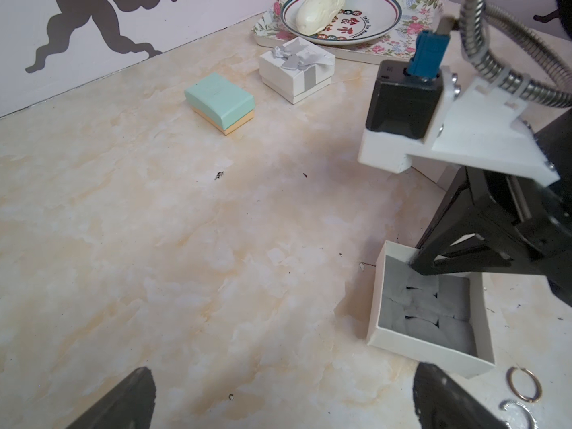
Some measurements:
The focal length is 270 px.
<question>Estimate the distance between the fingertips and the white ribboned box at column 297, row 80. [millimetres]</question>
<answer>343 millimetres.</answer>
